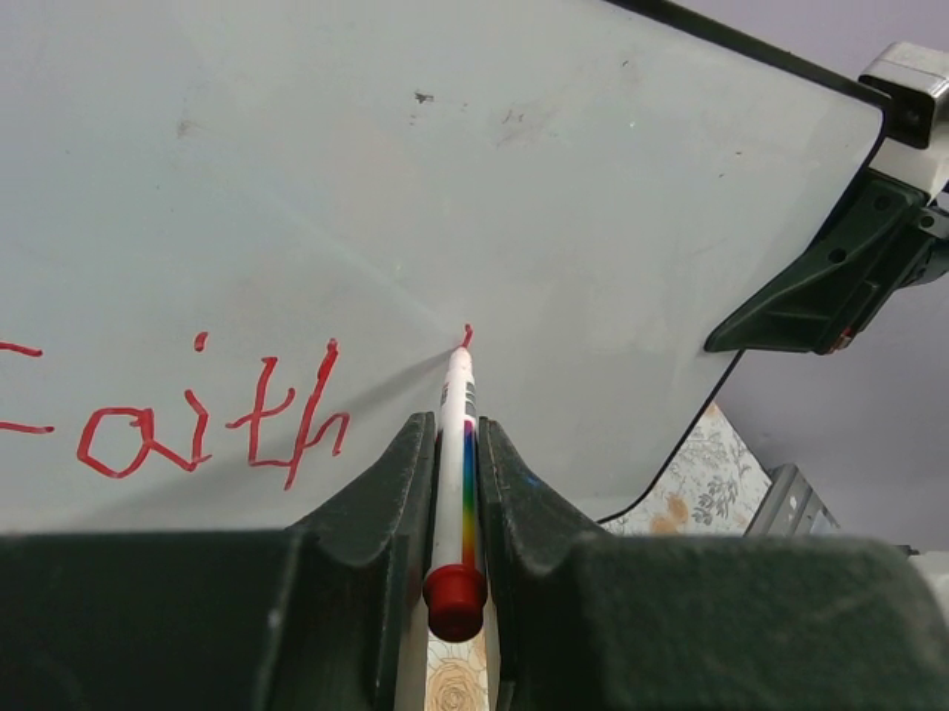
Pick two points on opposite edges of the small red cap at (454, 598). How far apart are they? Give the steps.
True span ≈ 1.1 cm
Edge pixels: (454, 565), (454, 642)
Span in the image = 642 - 565 = 77 px
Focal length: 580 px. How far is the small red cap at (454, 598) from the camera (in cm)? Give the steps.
Distance = focal length · true span / span in the image = 580 · 1.1 / 77 = 8.3 cm
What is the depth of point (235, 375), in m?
0.169
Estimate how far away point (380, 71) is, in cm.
13.8
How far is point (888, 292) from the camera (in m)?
0.322
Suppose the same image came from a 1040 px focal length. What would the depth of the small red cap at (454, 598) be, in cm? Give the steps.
Distance = focal length · true span / span in the image = 1040 · 1.1 / 77 = 14.9 cm
